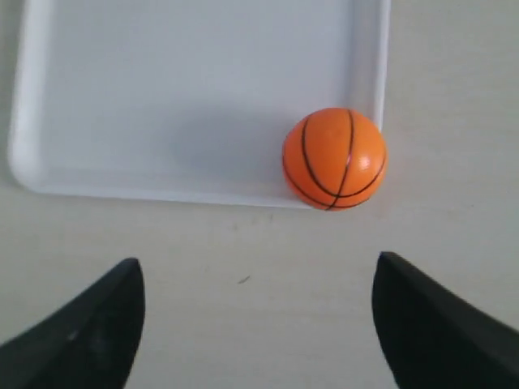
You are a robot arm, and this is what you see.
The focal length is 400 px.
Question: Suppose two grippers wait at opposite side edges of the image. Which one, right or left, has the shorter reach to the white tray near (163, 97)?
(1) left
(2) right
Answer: 1

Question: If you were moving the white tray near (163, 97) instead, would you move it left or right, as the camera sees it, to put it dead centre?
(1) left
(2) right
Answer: 2

